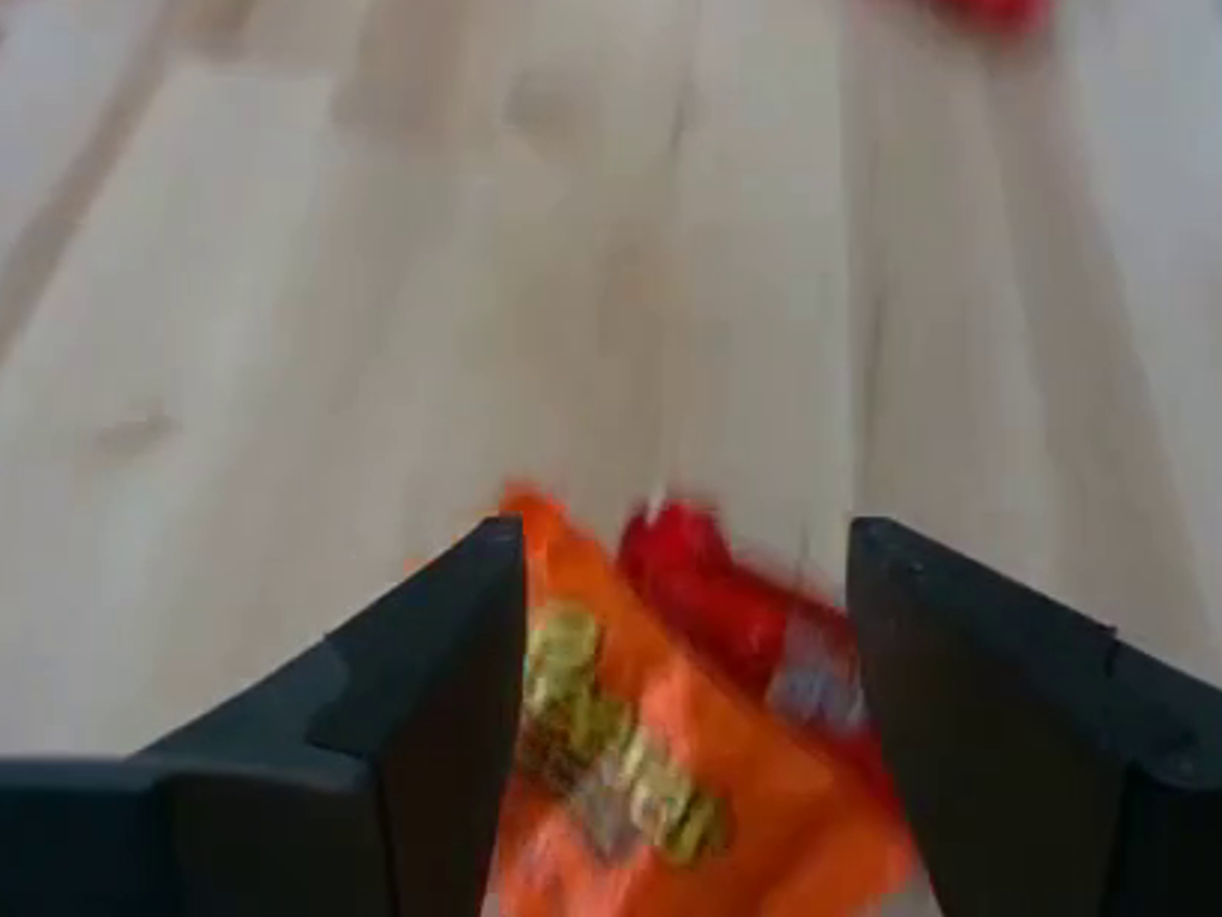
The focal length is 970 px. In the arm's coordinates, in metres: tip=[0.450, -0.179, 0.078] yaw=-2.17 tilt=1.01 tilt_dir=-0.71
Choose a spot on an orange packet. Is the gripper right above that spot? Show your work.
Orange packet: pixel (676, 813)
Spot straight below the gripper: (613, 707)
Gap right in the image ≈ 0.010 m
Gap up in the image ≈ -0.015 m
Image right, in the arm's axes = (cos(yaw), sin(yaw)) = (cos(-2.17), sin(-2.17)) = (-0.564, -0.826)
Image up, in the arm's axes = (-sin(yaw), cos(yaw)) = (0.826, -0.564)
Move = gap right · image right + gap up · image up = 0.010 · (-0.564, -0.826) + (-0.015) · (0.826, -0.564) = (-0.018, 0.000) m
Goal = tip + move = (0.450, -0.179) + (-0.018, 0.000) = (0.432, -0.179) m
Distance to move = √((-0.018)² + 0.000²) = 0.018 m
Lined up (within 0.02 m)? 0.018 < 0.02, so yes
